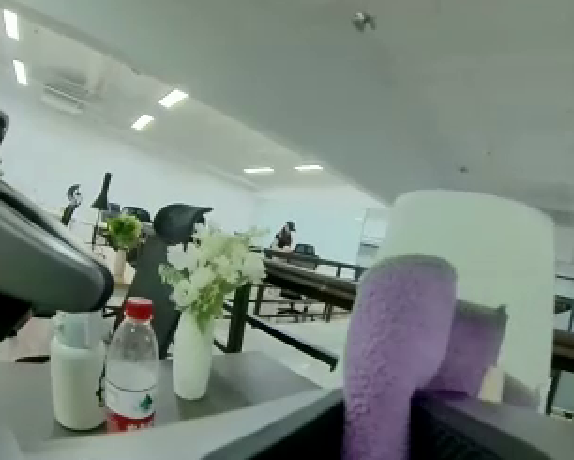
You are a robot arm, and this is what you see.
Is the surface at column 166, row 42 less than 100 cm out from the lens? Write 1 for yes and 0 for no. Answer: 0
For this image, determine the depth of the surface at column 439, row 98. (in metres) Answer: Approximately 3.03 m
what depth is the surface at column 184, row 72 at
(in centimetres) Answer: Approximately 232 cm
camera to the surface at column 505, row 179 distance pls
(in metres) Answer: Approximately 3.94 m
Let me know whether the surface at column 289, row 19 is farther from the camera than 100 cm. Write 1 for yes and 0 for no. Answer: 1
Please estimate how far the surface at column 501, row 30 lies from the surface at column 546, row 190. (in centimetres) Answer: Approximately 345 cm
